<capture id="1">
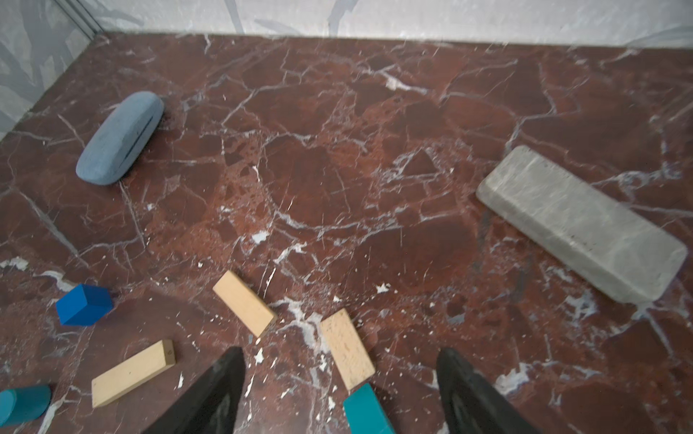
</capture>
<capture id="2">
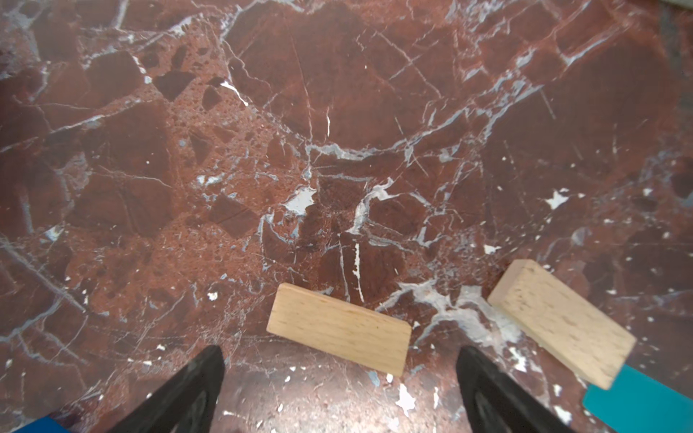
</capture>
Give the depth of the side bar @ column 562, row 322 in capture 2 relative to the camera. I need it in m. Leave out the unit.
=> 0.124
